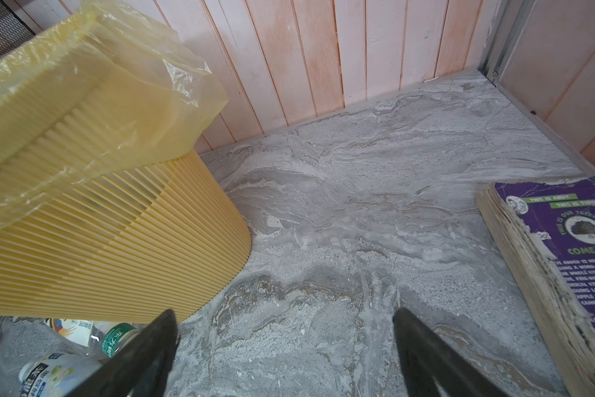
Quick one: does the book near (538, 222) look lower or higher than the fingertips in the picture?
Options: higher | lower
higher
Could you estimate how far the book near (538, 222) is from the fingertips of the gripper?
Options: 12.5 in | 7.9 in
12.5 in
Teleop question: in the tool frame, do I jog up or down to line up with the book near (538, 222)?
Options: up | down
down
